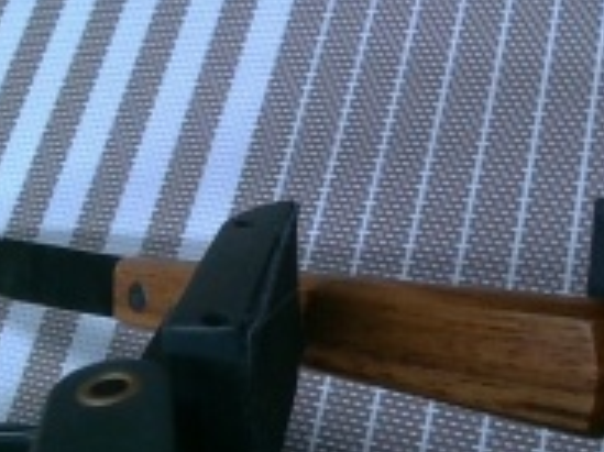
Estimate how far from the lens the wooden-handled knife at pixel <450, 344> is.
0.09 m

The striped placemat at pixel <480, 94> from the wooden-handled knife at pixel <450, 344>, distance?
0.11 m

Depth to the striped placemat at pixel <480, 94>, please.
0.18 m

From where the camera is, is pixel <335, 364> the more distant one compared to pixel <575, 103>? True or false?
false

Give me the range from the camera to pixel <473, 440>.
0.16 m

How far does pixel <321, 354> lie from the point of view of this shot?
0.11 m

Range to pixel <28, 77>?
0.24 m

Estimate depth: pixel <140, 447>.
0.06 m

